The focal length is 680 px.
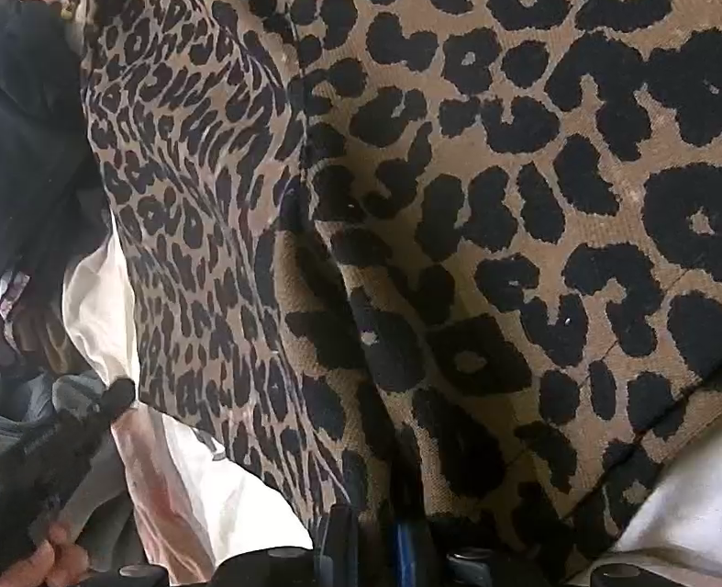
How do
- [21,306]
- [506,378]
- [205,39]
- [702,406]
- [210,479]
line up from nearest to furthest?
[702,406] → [506,378] → [205,39] → [210,479] → [21,306]

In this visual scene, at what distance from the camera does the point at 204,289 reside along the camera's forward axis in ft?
1.033

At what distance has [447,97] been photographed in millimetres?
170

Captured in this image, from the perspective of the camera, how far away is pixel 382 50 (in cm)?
18.6

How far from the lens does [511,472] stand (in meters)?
0.159

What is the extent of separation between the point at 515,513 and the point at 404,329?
54 millimetres

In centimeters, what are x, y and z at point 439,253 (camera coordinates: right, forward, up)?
(2.0, 17.5, 1.1)

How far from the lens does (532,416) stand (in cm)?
15.4

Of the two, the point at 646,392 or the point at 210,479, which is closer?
the point at 646,392

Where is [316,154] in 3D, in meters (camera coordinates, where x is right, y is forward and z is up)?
(-0.013, 0.199, 0.042)

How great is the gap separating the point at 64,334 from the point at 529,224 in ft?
1.847

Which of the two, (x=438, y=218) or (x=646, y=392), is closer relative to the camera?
(x=646, y=392)

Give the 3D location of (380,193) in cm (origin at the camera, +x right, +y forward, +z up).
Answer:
(0.5, 18.8, 2.8)

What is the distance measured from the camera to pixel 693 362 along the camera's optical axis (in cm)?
11.7

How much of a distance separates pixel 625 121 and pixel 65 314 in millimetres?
559

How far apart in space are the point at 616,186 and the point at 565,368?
4.2cm

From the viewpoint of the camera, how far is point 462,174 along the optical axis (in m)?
0.168

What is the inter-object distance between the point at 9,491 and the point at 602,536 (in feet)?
1.156

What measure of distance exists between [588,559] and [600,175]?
8.9 cm

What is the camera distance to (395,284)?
0.590 feet

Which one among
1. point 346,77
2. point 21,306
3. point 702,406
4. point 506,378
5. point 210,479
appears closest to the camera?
point 702,406

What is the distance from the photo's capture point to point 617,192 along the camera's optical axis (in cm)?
13.2

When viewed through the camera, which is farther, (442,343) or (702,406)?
(442,343)
